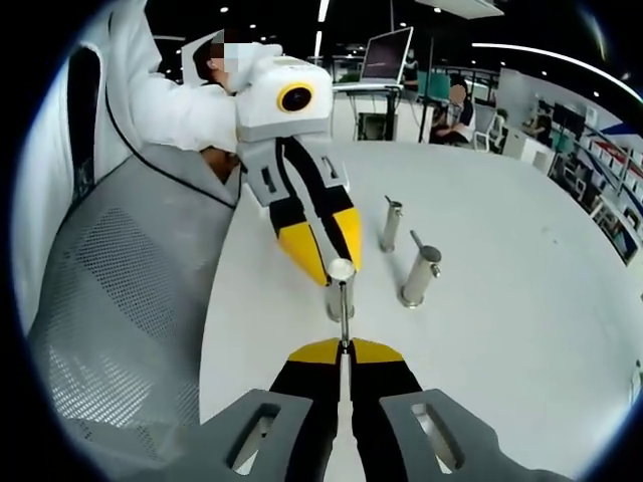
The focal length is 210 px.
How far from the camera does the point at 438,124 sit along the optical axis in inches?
70.94

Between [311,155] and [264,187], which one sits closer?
[264,187]

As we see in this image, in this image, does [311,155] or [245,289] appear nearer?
[311,155]

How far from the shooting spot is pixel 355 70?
3381 mm

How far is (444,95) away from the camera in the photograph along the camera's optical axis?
4.137 ft

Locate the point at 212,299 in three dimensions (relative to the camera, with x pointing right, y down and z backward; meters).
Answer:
(-0.131, 0.058, -0.198)

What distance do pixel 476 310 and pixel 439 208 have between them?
0.187 metres

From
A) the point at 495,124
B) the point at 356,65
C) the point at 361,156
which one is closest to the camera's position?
the point at 361,156

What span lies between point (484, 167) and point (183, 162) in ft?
2.369

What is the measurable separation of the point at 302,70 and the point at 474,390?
0.284m

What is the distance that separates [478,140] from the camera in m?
1.781

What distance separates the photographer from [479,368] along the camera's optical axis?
138 mm

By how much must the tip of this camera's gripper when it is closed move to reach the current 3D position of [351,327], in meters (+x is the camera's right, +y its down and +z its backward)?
(0.011, 0.011, -0.055)

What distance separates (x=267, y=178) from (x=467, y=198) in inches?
14.36

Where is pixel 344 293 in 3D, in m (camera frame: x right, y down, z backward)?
(0.007, 0.032, -0.139)

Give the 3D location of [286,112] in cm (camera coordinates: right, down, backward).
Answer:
(-3.5, -9.8, -13.3)

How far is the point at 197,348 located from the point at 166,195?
20.0cm

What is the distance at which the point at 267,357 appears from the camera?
0.520 feet

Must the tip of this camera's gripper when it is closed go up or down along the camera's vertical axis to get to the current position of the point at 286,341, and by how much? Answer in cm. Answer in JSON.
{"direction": "down", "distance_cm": 2.2}

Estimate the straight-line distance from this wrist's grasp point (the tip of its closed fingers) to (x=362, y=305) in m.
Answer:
0.075

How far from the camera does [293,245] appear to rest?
0.460 ft

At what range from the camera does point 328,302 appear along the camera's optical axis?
7.87 inches

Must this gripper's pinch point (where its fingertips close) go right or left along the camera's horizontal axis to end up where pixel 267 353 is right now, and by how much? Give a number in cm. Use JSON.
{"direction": "left", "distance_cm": 6.1}

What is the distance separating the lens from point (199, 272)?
237mm

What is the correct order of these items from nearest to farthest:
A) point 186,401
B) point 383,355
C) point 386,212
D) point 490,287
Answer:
point 383,355 → point 186,401 → point 490,287 → point 386,212

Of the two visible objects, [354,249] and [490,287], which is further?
[490,287]

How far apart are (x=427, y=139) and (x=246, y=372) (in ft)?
7.646
